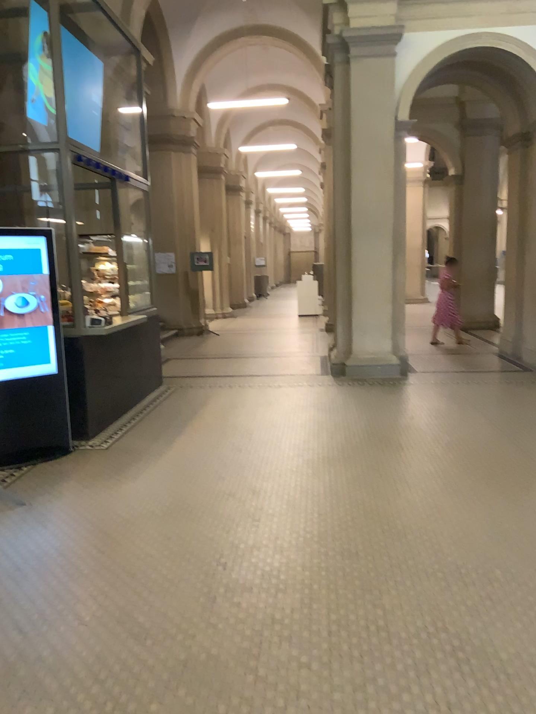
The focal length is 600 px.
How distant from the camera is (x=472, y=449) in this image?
4594 millimetres

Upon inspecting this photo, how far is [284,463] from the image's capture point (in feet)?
14.6

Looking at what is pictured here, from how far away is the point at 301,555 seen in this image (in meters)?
3.05

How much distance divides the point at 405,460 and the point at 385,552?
144cm

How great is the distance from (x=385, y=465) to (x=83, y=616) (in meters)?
2.42

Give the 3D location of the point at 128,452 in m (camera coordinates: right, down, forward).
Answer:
(-1.14, 0.79, 4.84)

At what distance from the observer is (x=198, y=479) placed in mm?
4176

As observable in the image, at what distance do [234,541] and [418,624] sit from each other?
3.70ft

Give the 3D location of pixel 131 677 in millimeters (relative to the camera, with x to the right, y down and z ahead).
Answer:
(-505, 1184, 2182)

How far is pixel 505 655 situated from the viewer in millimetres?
2240

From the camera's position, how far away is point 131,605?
264 cm

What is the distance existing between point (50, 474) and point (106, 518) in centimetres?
105

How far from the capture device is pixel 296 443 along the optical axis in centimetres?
491

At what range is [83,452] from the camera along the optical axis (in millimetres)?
4902

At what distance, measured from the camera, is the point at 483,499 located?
3682 millimetres

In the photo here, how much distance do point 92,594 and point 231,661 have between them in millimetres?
834

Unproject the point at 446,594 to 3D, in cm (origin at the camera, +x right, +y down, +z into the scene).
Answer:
(79, 107, 266)
